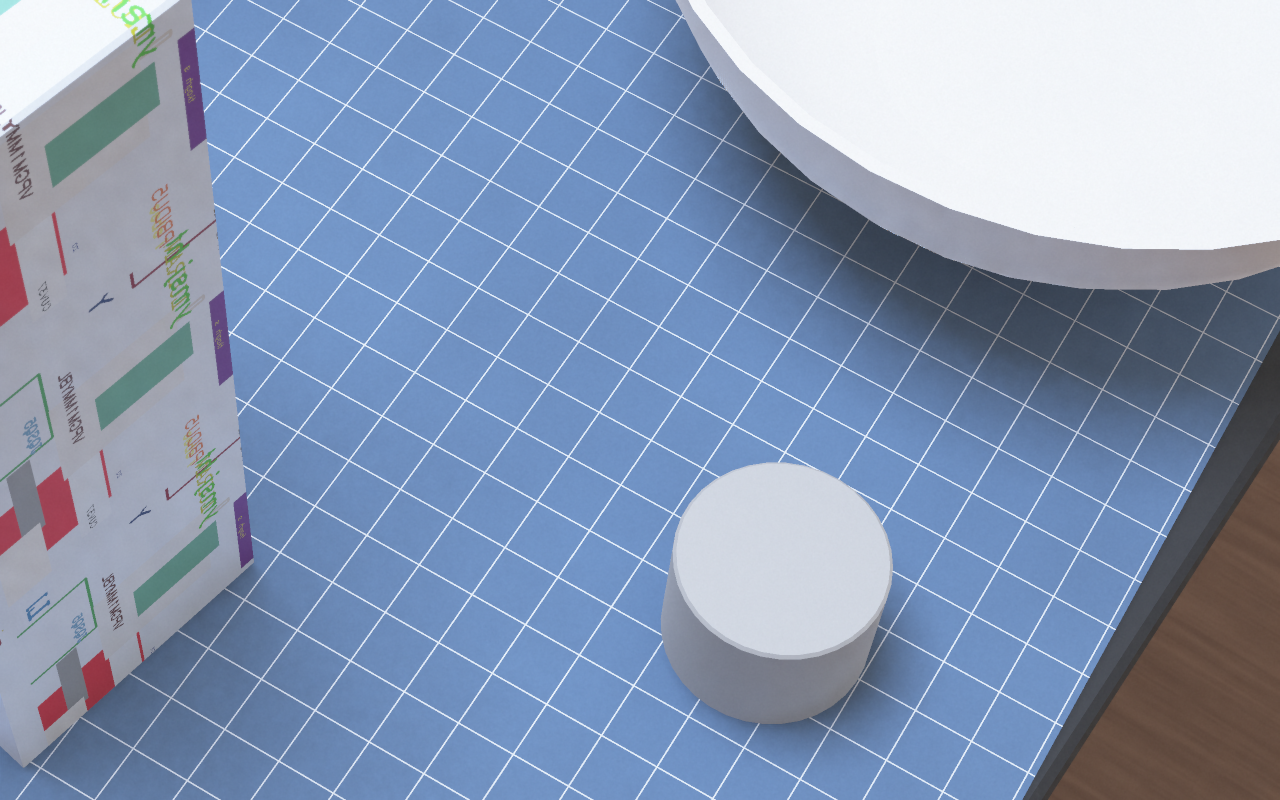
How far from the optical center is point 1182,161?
59.8 centimetres

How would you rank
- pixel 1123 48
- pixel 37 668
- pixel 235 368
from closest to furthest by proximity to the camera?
1. pixel 37 668
2. pixel 235 368
3. pixel 1123 48

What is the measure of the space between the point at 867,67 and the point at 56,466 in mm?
232

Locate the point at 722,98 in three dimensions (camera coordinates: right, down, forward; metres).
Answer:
(0.018, -0.066, 0.604)

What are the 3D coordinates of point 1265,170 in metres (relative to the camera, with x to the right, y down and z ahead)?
(0.135, -0.050, 0.592)

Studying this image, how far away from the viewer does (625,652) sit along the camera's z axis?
53.4cm

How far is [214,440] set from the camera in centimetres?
48.7

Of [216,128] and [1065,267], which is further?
[216,128]

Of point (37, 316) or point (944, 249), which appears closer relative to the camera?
point (37, 316)

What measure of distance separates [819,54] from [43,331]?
9.39 inches

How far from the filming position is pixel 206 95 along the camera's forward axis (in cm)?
59.4

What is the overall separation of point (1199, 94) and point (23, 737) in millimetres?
291

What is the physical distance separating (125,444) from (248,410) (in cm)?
9.6

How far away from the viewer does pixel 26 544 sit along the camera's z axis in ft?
1.491

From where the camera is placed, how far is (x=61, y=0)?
38.2cm

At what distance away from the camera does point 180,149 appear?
1.351 feet

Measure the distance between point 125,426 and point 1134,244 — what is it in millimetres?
189

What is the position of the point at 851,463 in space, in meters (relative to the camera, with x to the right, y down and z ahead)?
(0.043, 0.013, 0.559)

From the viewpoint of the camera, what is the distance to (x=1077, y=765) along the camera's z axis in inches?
50.20

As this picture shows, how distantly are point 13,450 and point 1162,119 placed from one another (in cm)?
28.4

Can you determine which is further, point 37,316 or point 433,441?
point 433,441

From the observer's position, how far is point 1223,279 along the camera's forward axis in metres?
0.537

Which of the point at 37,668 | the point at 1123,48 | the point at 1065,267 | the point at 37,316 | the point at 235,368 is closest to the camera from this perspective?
the point at 37,316
